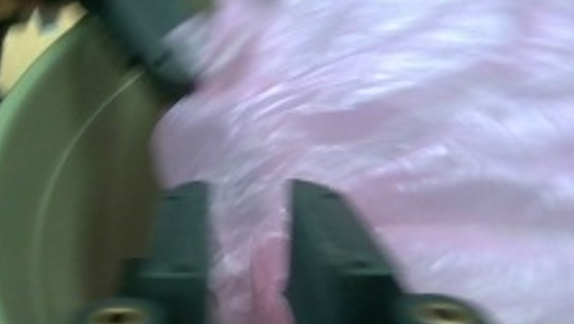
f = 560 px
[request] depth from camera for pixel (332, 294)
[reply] The z-distance from the camera to pixel (332, 294) is 7.7 centimeters.
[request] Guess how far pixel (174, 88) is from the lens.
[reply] Pixel (174, 88) lies at roughly 16.9 centimeters from the camera.
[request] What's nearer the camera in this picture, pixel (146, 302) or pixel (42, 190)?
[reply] Of pixel (146, 302) and pixel (42, 190), nearest the camera position is pixel (146, 302).
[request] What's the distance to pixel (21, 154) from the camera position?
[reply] Pixel (21, 154) appears at a camera distance of 16.4 centimeters.
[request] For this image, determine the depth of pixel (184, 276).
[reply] The depth of pixel (184, 276) is 7.3 centimeters.
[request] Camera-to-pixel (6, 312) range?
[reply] The distance from the camera to pixel (6, 312) is 12.6 centimeters.
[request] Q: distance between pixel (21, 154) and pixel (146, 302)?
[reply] Pixel (146, 302) lies at a distance from pixel (21, 154) of about 11.7 centimeters.
